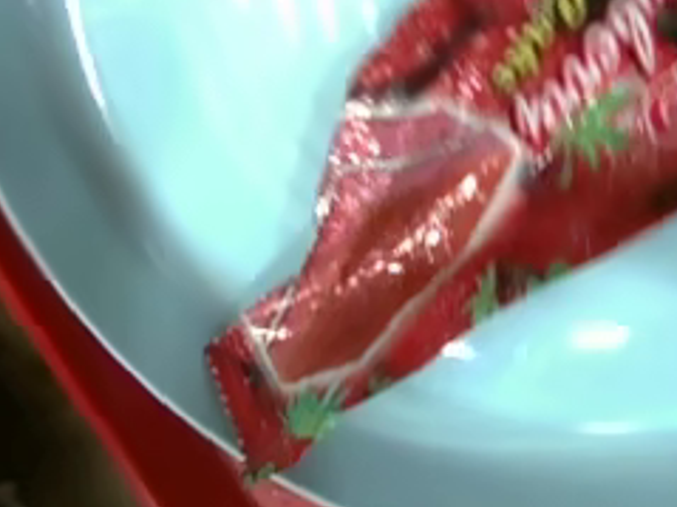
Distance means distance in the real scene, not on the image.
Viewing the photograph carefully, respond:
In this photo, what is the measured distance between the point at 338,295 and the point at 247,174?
28 mm

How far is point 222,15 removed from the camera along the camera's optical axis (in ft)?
0.490

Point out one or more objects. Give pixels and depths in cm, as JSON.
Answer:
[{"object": "small red foil wrapper", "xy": [624, 97], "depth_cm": 11.7}, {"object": "pale mint-blue round plate", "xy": [174, 9], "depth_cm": 15.0}]

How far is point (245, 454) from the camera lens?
0.548 ft

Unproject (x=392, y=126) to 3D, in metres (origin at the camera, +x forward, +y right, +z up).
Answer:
(0.133, 0.007, 0.018)

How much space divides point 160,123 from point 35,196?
26mm

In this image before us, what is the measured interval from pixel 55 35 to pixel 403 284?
0.241ft

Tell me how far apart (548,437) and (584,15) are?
77mm

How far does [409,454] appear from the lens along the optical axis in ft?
0.550

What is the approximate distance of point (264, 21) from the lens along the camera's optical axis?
14.8 centimetres

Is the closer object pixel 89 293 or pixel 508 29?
pixel 508 29

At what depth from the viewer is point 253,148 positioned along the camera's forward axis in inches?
6.17

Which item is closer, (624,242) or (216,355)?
(624,242)

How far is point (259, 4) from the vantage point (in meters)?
0.147

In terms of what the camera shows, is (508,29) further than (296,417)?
No

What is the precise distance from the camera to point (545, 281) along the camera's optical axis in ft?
0.434

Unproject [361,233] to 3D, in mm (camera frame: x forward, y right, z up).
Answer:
(141, 3, 3)

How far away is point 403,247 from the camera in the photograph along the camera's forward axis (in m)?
0.138
